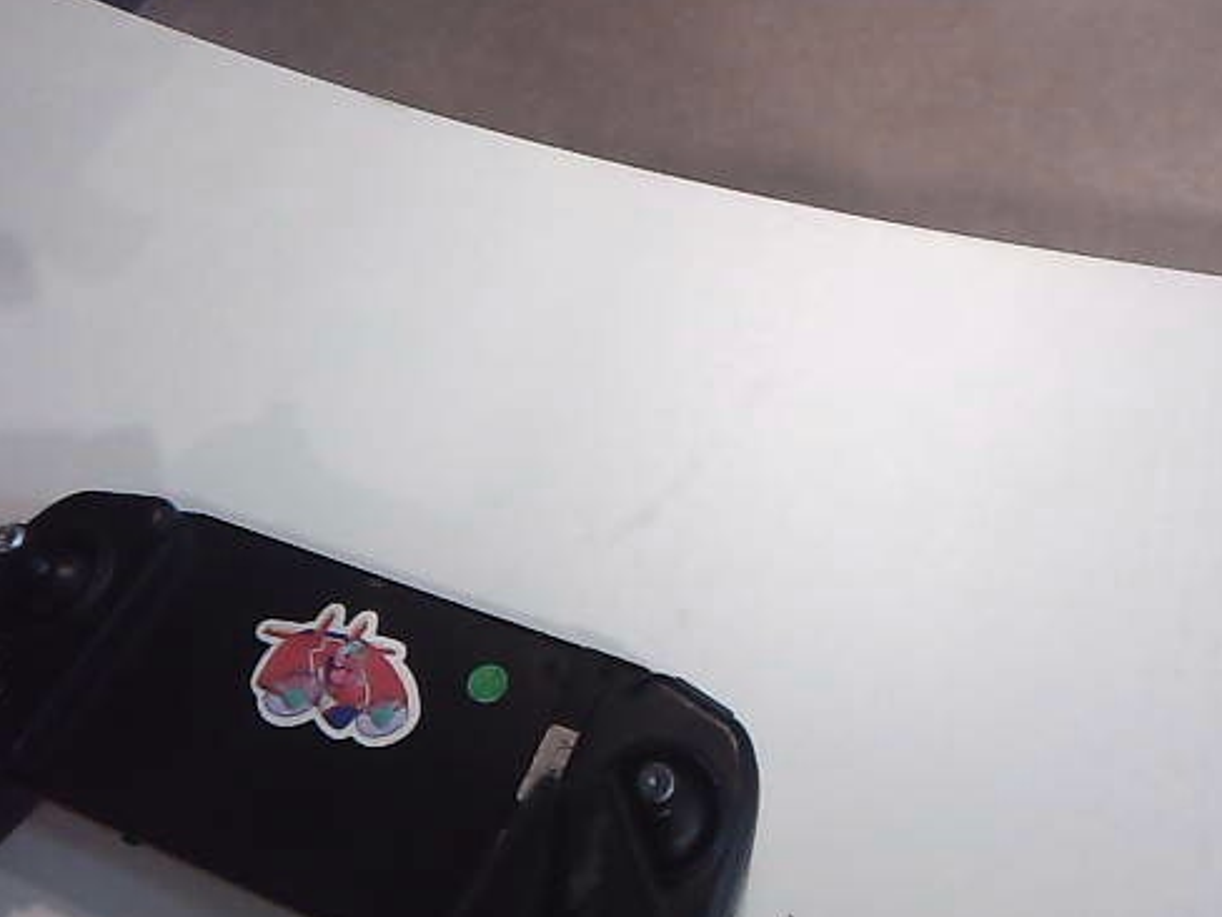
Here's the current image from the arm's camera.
required jaw opening for the red sticker near (x=336, y=677) = 4.0 centimeters
measured distance the remote control near (x=299, y=752) to the round stick near (x=654, y=790) = 8.7 centimeters
